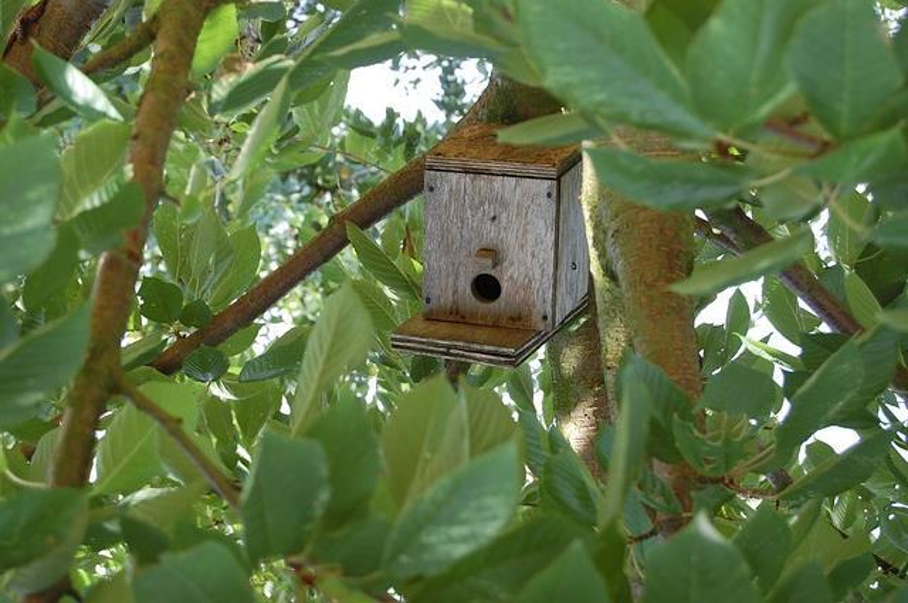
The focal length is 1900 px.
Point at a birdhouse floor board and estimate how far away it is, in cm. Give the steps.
Pixel: (473, 339)
Edge pixels: (392, 341), (585, 307)
Apparent span = sqrt((585 - 392)**2 + (341 - 307)**2) = 196 px
Real span ~ 22.1 cm
Distance from the camera = focal length * real span / apparent span = 1900 * 22.1 / 196 = 214.2 cm
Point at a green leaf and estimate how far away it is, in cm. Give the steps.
Pixel: (667, 180)
Edge pixels: (593, 166), (742, 189)
Apparent span = sqrt((742 - 593)**2 + (189 - 166)**2) = 151 px
Real span ~ 9.8 cm
Distance from the camera = focal length * real span / apparent span = 1900 * 9.8 / 151 = 123.3 cm
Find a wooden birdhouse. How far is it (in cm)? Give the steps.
Pixel: (497, 250)
Edge pixels: (477, 361), (517, 148)
Apparent span = sqrt((517 - 477)**2 + (361 - 148)**2) = 217 px
Real span ~ 25.3 cm
Distance from the camera = focal length * real span / apparent span = 1900 * 25.3 / 217 = 221.5 cm
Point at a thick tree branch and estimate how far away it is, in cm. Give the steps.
Pixel: (361, 216)
Edge pixels: (159, 369), (531, 88)
Apparent span = sqrt((531 - 159)**2 + (369 - 88)**2) = 466 px
Real span ~ 54.0 cm
Distance from the camera = focal length * real span / apparent span = 1900 * 54.0 / 466 = 220.2 cm
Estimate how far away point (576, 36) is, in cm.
119.7
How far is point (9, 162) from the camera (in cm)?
120.4
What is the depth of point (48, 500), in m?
1.27
